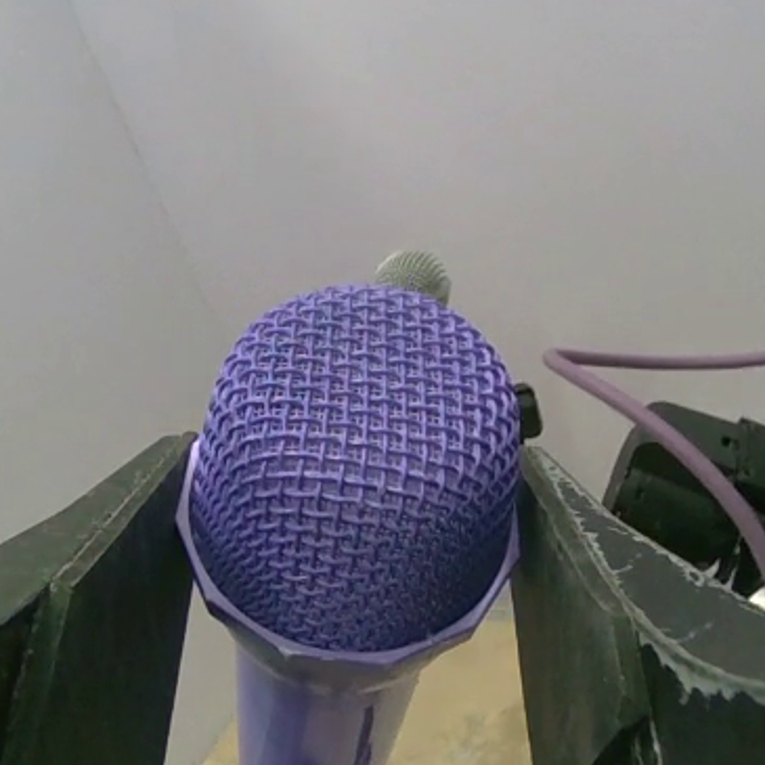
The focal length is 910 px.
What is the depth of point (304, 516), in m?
0.112
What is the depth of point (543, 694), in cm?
11.3
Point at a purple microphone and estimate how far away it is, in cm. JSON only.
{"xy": [348, 537], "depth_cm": 11.2}
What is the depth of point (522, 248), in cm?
77.1
